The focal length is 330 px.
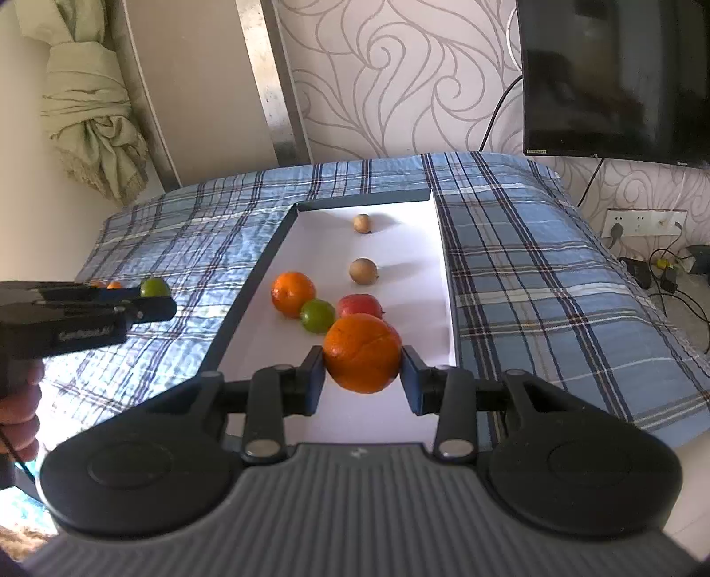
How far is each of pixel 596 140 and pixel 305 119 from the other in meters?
0.621

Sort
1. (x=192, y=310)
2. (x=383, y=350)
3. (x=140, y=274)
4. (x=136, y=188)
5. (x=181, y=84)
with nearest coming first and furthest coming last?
(x=383, y=350)
(x=192, y=310)
(x=140, y=274)
(x=181, y=84)
(x=136, y=188)

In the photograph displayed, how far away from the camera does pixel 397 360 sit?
126mm

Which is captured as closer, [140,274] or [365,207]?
[365,207]

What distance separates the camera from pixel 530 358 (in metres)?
0.212

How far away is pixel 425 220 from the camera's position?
0.374 meters

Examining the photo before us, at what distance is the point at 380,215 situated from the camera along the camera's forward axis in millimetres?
393

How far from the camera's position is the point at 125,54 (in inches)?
19.24

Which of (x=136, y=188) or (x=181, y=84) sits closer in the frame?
(x=181, y=84)

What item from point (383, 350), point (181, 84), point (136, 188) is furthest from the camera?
point (136, 188)

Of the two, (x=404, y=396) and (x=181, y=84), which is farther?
(x=181, y=84)

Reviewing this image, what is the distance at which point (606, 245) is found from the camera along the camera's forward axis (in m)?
0.726

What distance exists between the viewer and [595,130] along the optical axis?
0.492 m

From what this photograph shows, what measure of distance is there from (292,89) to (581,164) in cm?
66.7

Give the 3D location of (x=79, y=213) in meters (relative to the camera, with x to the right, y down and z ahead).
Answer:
(-0.680, -0.142, 0.571)

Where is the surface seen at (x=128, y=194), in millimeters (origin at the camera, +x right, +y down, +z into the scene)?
(-560, -190, 637)

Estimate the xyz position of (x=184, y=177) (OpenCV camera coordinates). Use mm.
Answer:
(-435, -235, 709)

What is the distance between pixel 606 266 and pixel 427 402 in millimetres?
307

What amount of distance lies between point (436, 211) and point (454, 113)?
0.386 m

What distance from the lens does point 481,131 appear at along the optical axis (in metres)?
0.620

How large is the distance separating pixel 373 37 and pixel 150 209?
0.574 meters

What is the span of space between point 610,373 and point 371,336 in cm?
19.1

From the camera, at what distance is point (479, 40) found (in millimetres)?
497
